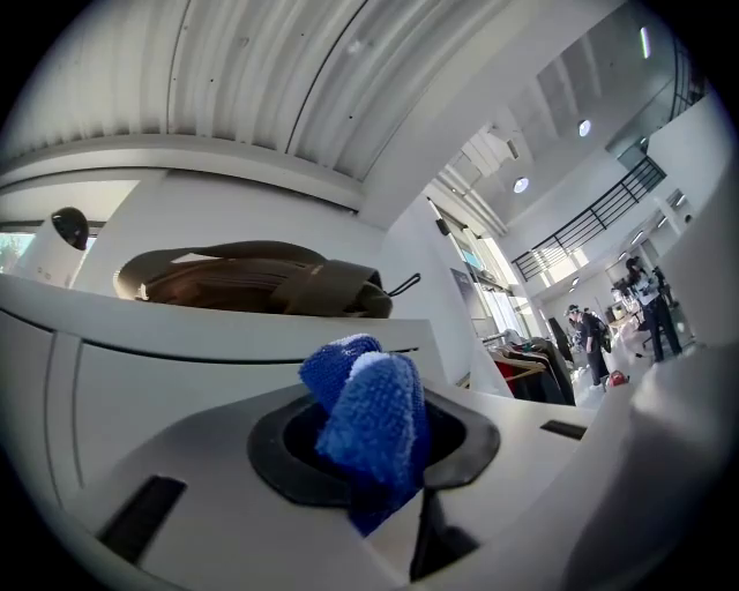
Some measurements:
### Could you check which is nearer to the camera, the surface at 300,316 or the surface at 340,162?
surface at 300,316

### What distance is the surface at 221,218 from the camera at, in cm? Number only.
54.0

### When you look at this picture and think about how far things are from the camera, which would you say is nearer, the surface at 425,234 or the surface at 497,178?
surface at 425,234

### Which has the lower depth value, the surface at 343,315 or the surface at 230,196?
surface at 343,315

